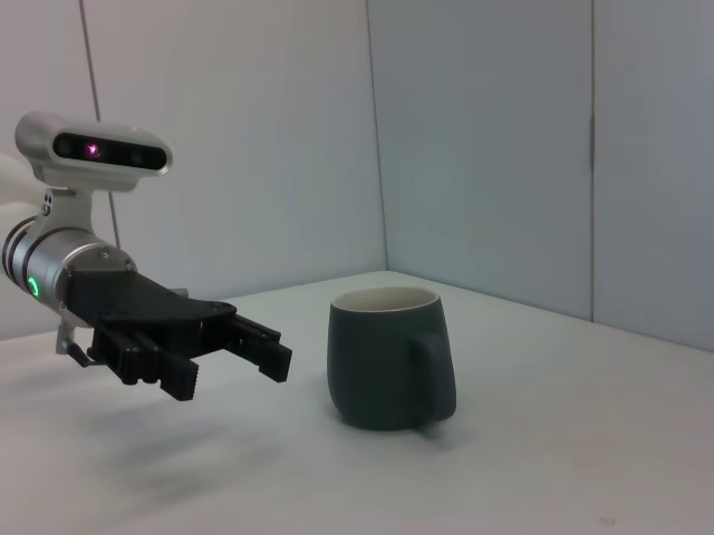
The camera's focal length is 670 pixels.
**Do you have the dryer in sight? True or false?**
false

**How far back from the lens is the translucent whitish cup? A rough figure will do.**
I don't see a translucent whitish cup.

**what is distance of the point at [134, 372] to the camera
A rough figure will do.**
The depth is 361 mm.

**I'd like the distance from the camera to the point at [289, 424]. A rough figure will do.**
506 mm from the camera.

**Where in the image do you see the grey cup, and how far from the camera (in millimetres)?**
[388, 357], 467 mm

